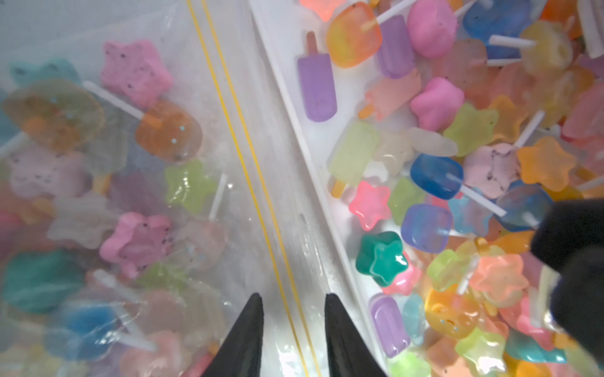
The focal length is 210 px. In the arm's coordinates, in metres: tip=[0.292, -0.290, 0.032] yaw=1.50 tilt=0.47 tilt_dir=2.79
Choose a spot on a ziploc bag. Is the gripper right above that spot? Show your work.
Ziploc bag: at (137, 261)
Spot straight below the gripper: (294, 291)
Error right in the image ≈ -0.065 m
Error up in the image ≈ 0.022 m
Image right, in the arm's axes = (cos(yaw), sin(yaw)) = (cos(1.50), sin(1.50)) = (0.071, 0.997)
Image up, in the arm's axes = (-sin(yaw), cos(yaw)) = (-0.997, 0.071)
Move = error right · image right + error up · image up = -0.065 · (0.071, 0.997) + 0.022 · (-0.997, 0.071) = (-0.027, -0.063) m
Goal = tip + move = (0.292, -0.290) + (-0.027, -0.063) = (0.265, -0.353) m
Length of the move = √((-0.027)² + (-0.063)²) = 0.069 m
Lined up (within 0.02 m)? 0.069 ≥ 0.02, so no
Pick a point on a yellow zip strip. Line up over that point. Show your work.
Yellow zip strip: at (200, 34)
Spot straight below the gripper: (294, 291)
Error right in the image ≈ -0.042 m
Error up in the image ≈ 0.113 m
Image right, in the arm's axes = (cos(yaw), sin(yaw)) = (cos(1.50), sin(1.50)) = (0.071, 0.997)
Image up, in the arm's axes = (-sin(yaw), cos(yaw)) = (-0.997, 0.071)
Move = error right · image right + error up · image up = -0.042 · (0.071, 0.997) + 0.113 · (-0.997, 0.071) = (-0.116, -0.034) m
Goal = tip + move = (0.292, -0.290) + (-0.116, -0.034) = (0.176, -0.324) m
Length of the move = √((-0.116)² + (-0.034)²) = 0.121 m
Lined up to begin with (within 0.02 m)? 0.121 ≥ 0.02, so no
